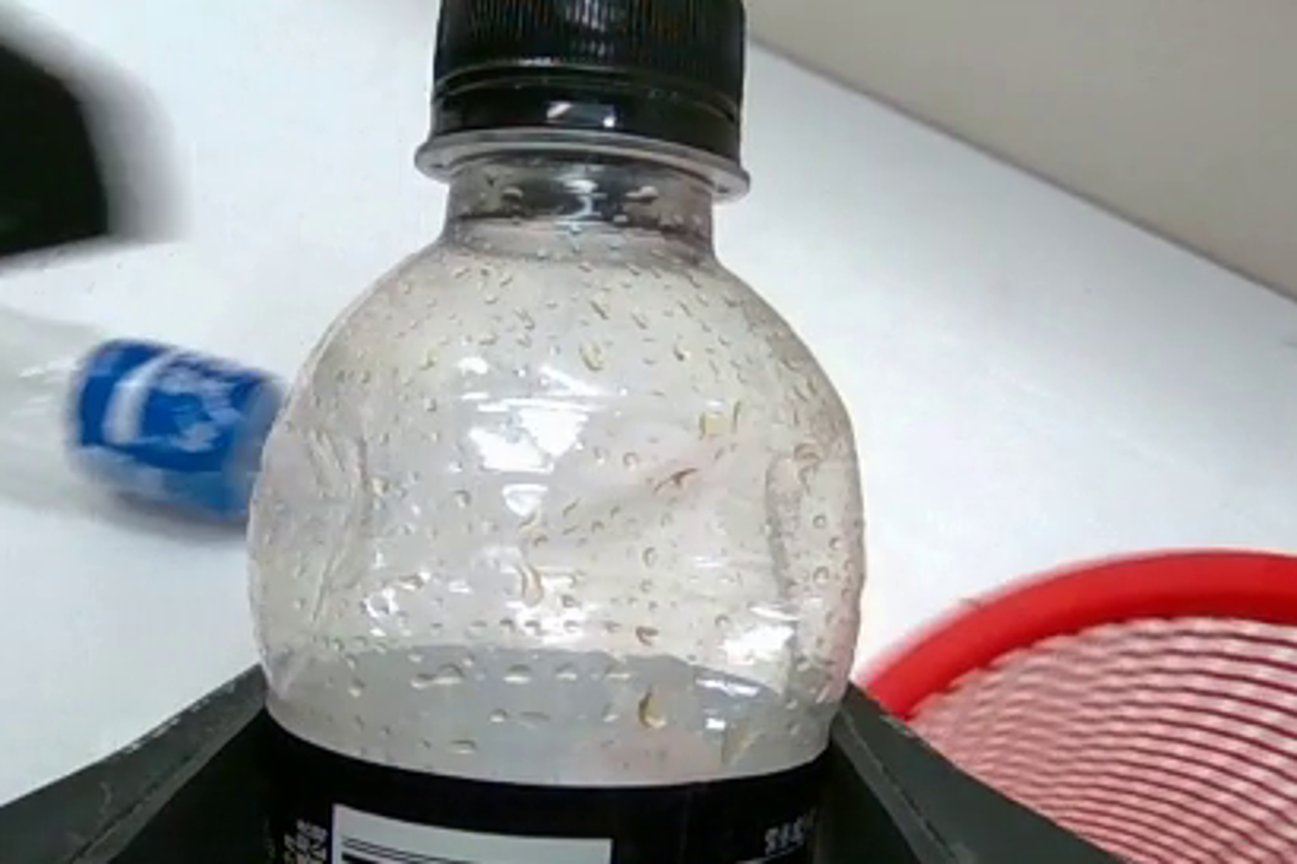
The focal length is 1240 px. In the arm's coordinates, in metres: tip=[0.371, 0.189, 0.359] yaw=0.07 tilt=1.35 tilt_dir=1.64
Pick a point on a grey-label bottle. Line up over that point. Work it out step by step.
Grey-label bottle: at (542, 742)
Spot straight below the gripper: (549, 704)
Error right in the image ~ 0.002 m
Error up in the image ~ -0.017 m
Image right, in the arm's axes = (cos(yaw), sin(yaw)) = (cos(0.07), sin(0.07)) = (0.998, 0.070)
Image up, in the arm's axes = (-sin(yaw), cos(yaw)) = (-0.070, 0.998)
Move = error right * image right + error up * image up = 0.002 * (0.998, 0.070) + (-0.017) * (-0.070, 0.998) = (0.003, -0.017) m
Goal = tip + move = (0.371, 0.189) + (0.003, -0.017) = (0.374, 0.172) m
Length of the move = sqrt(0.003**2 + (-0.017)**2) = 0.017 m
Lined up already (within 0.02 m)? 0.017 < 0.02, so yes
